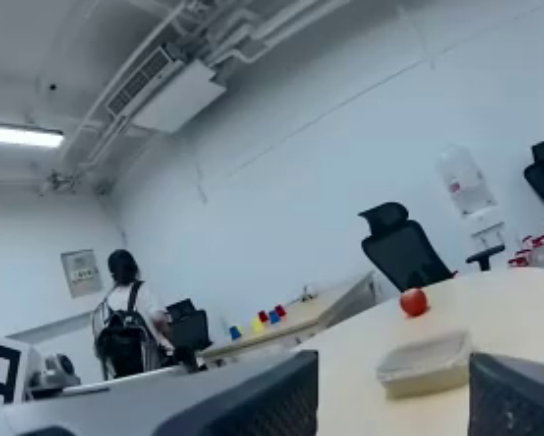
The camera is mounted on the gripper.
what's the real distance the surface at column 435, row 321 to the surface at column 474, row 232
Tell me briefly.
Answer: Around 1.35 m, point to point.
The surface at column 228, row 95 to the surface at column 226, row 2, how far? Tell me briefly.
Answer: Best guess: 0.95 m.
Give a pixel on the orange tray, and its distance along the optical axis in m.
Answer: I'd need a view that shows the orange tray, and this one doesn't.
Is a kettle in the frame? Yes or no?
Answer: no
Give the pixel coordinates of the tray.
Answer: column 425, row 366
